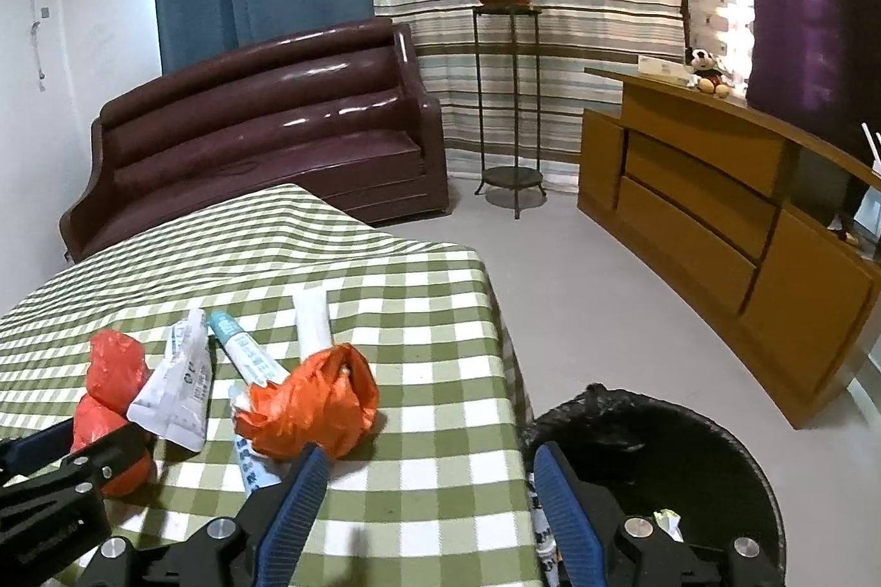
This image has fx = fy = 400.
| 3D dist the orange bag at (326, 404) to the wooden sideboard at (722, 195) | 47 in |
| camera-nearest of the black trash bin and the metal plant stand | the black trash bin |
